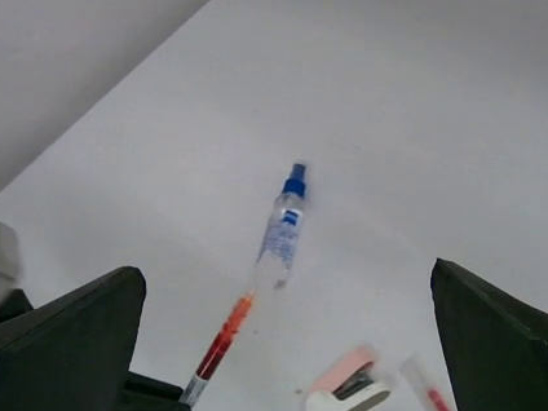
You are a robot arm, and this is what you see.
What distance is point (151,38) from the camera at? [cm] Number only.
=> 80
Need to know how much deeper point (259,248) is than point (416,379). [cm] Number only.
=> 12
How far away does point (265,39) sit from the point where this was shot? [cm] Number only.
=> 68
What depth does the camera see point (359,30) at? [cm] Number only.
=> 62
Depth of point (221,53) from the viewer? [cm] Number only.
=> 70
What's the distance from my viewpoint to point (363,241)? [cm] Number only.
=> 47
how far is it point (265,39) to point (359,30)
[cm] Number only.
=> 13
